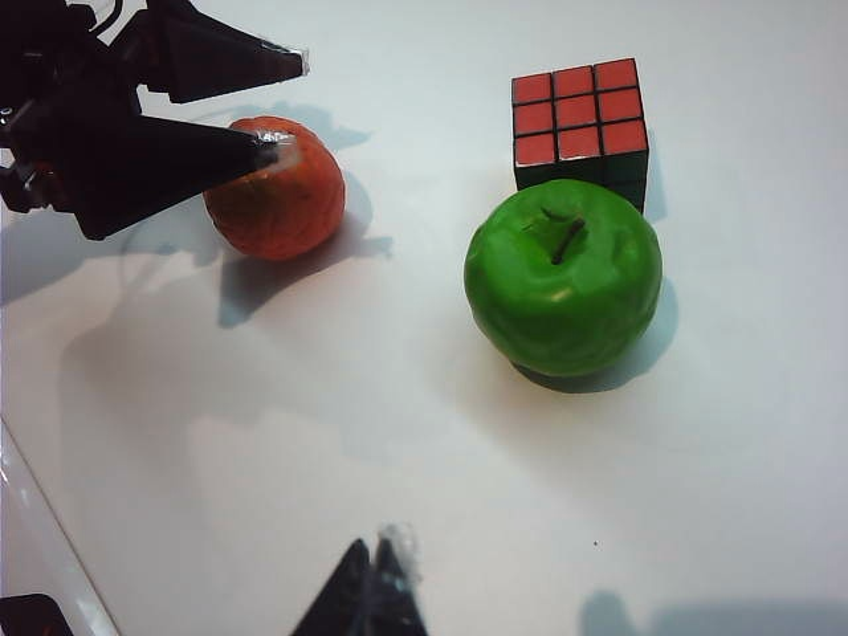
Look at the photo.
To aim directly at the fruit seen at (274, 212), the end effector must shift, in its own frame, down.
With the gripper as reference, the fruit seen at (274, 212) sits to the left.
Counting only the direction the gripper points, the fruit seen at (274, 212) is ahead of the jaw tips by 21.2 centimetres.
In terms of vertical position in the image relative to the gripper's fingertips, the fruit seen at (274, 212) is further up.
